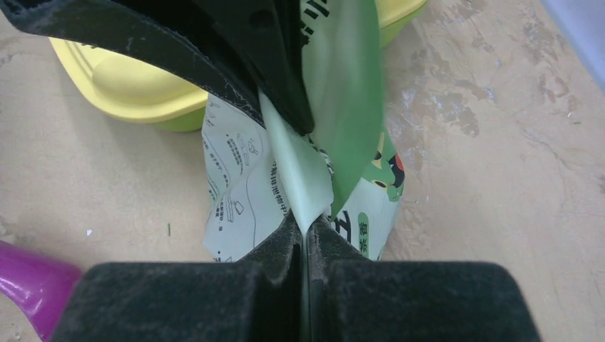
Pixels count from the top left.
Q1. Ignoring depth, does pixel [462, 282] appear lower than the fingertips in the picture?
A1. yes

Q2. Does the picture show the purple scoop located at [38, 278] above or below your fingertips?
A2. below

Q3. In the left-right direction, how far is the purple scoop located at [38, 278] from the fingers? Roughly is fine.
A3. 0.21 meters to the left

